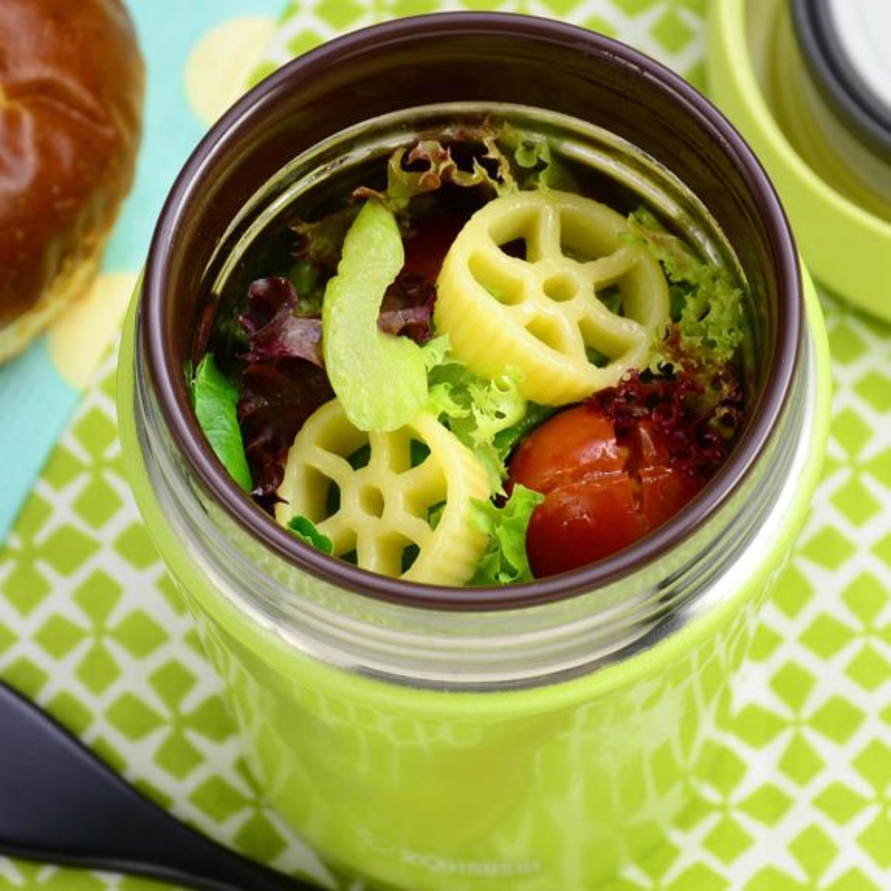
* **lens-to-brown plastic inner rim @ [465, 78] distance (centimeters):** 28.6
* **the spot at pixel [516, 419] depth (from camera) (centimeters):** 27.9
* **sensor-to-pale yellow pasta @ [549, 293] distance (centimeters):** 29.1
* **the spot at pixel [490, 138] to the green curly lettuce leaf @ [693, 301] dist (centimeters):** 3.1
